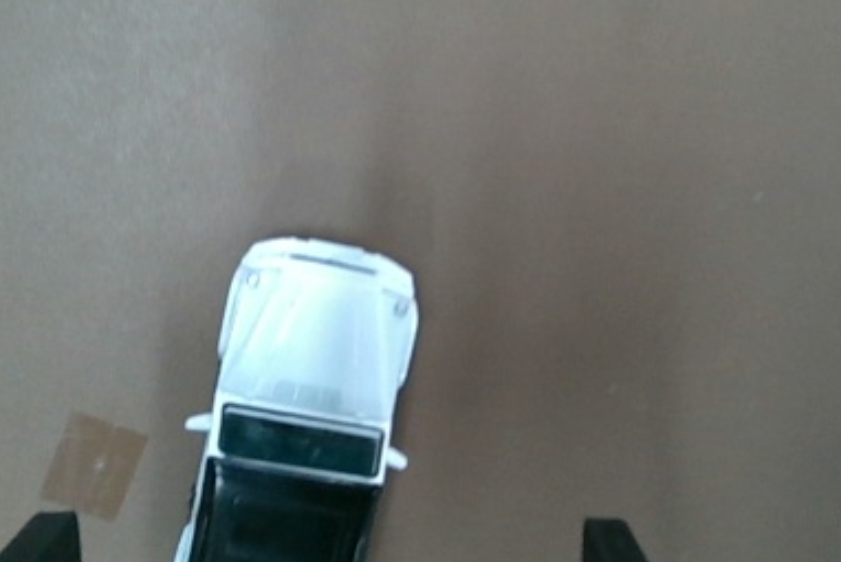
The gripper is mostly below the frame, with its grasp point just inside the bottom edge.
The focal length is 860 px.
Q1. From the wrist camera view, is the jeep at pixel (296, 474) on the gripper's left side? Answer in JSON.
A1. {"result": true}

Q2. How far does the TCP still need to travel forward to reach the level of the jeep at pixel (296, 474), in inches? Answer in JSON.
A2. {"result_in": 2.2}

